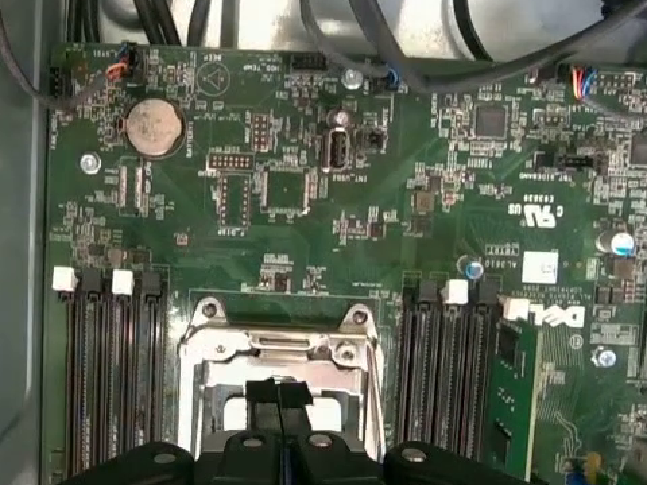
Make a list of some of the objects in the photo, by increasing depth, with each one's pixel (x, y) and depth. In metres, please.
silver capacitor: [613, 241]; 0.190 m
black RAM slot: [483, 322]; 0.194 m
black RAM slot: [450, 373]; 0.199 m
black RAM slot: [130, 375]; 0.202 m
black RAM slot: [115, 373]; 0.203 m
black RAM slot: [152, 419]; 0.203 m

